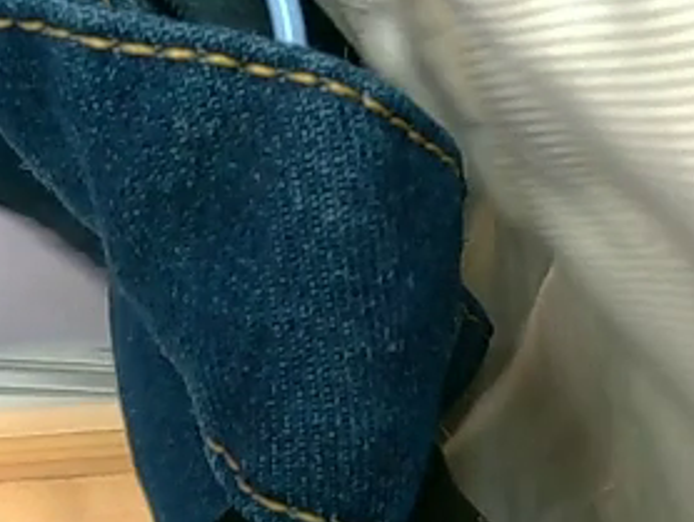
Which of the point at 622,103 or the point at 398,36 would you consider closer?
the point at 622,103

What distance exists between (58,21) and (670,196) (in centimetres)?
6.3

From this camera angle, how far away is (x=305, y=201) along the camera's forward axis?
0.092m

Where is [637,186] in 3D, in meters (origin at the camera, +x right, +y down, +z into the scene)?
(0.030, -0.008, 0.100)

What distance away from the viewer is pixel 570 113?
0.102 metres

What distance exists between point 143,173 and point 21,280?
20.23 inches

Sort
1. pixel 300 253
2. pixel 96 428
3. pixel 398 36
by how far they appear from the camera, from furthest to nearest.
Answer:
pixel 96 428
pixel 398 36
pixel 300 253

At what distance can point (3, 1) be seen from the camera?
10.0 centimetres

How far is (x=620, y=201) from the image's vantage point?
4.09 inches

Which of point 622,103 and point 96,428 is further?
point 96,428

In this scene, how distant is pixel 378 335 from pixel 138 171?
1.12 inches

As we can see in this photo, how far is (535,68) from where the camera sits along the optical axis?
10.2cm

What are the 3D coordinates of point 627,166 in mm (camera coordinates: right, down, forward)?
(29, -10, 99)

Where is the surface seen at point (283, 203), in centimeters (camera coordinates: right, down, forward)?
(-0.6, -0.5, 9.3)

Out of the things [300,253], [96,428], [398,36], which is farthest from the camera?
[96,428]

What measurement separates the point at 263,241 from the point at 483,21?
0.034 meters

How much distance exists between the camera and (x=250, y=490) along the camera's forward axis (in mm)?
95

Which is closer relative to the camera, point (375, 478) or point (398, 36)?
point (375, 478)

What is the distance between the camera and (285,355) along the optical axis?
9.4 centimetres

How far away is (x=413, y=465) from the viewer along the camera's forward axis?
0.317ft

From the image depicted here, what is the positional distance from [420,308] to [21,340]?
563 mm

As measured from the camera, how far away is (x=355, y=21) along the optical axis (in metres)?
0.119
